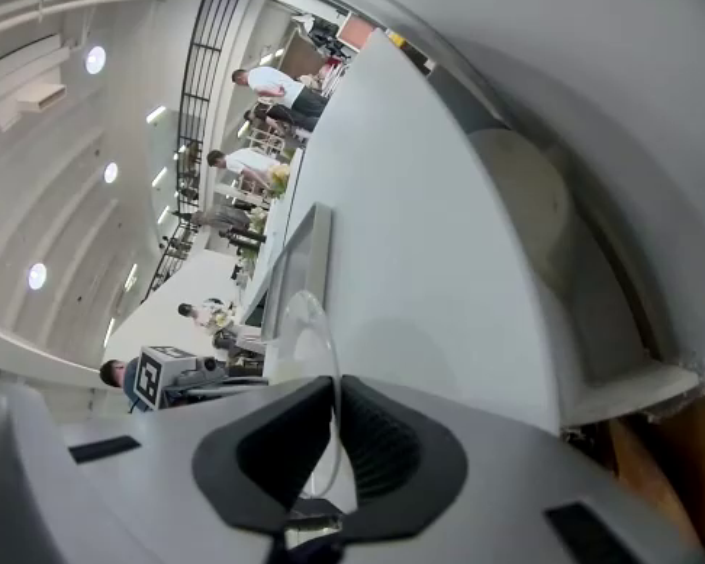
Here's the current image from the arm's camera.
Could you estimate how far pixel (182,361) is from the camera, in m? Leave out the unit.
0.220
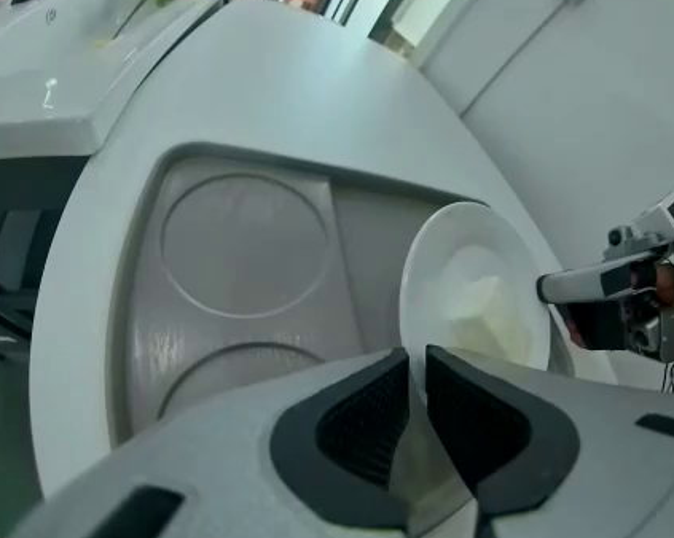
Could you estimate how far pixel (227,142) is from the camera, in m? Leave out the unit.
0.187
